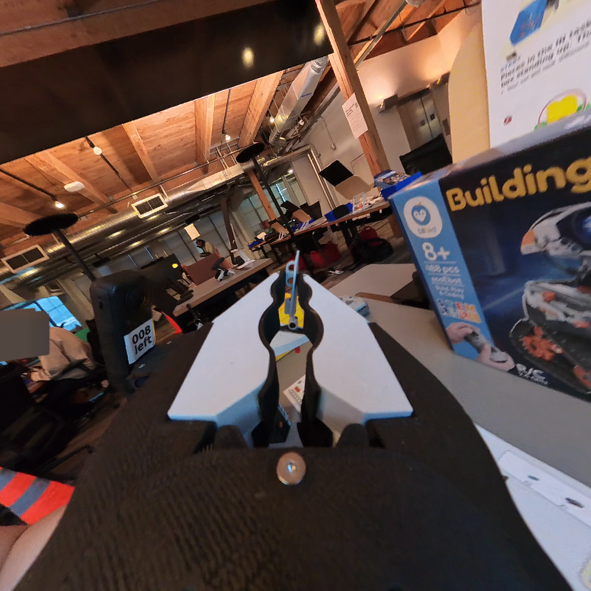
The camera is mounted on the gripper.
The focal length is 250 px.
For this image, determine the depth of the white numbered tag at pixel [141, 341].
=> ~23.4 centimeters
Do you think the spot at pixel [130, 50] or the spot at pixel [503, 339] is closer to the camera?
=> The spot at pixel [503, 339]
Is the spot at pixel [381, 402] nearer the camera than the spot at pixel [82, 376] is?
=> Yes
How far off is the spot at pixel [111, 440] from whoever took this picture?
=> ~5.9 centimeters
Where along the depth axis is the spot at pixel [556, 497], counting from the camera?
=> ~17.3 centimeters
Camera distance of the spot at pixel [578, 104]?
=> ~21.0 centimeters
